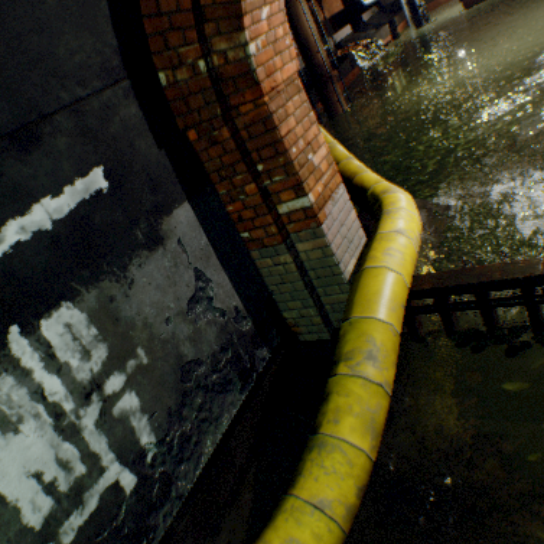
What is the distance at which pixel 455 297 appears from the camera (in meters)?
4.77

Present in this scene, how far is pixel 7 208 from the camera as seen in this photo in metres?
2.27

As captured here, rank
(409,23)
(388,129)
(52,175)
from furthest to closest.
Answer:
(409,23)
(388,129)
(52,175)

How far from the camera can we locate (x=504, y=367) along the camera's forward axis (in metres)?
3.99

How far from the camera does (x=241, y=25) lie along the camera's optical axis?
3.10 meters

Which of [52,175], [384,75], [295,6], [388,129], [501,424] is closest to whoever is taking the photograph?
[52,175]

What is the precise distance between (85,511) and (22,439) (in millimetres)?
596

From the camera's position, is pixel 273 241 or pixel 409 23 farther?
pixel 409 23

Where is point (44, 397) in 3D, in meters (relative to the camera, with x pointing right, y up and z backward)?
(-1.25, -0.69, -2.33)

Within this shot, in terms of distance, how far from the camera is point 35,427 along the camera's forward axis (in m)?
2.27

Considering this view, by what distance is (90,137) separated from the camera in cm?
278

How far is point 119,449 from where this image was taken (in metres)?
2.69

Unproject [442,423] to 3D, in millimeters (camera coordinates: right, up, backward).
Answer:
(1194, -1105, -3564)

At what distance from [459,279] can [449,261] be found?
1.46 metres

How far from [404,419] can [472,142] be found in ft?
71.5

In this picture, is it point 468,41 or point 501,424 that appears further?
point 468,41

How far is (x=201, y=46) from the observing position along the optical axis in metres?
3.16

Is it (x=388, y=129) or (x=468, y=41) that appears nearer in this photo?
(x=388, y=129)

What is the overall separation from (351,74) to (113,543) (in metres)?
28.7

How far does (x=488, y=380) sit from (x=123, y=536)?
296 centimetres

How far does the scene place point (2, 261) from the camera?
2.23 metres

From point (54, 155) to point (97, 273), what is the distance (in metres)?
0.74

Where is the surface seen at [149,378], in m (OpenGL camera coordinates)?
(-0.83, -0.71, -2.97)
